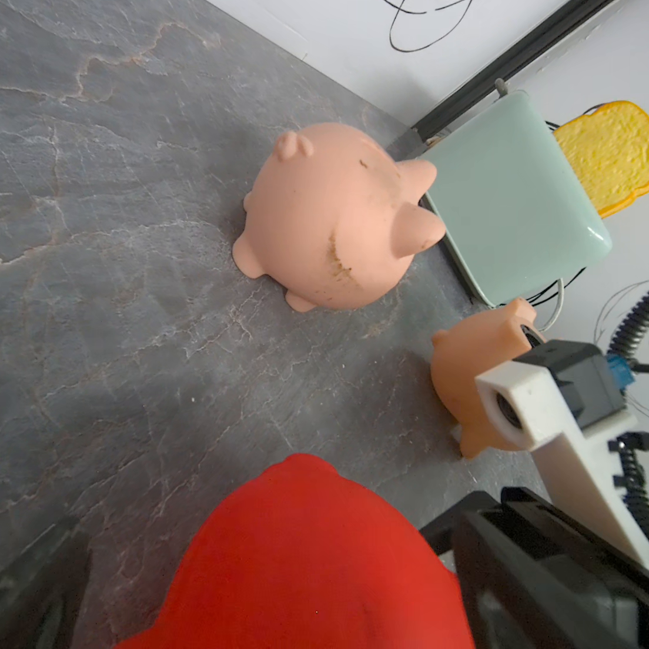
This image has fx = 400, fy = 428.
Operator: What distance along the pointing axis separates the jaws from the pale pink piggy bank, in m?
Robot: 0.15
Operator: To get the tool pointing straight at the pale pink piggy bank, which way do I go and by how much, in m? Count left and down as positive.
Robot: (-0.04, -0.02)
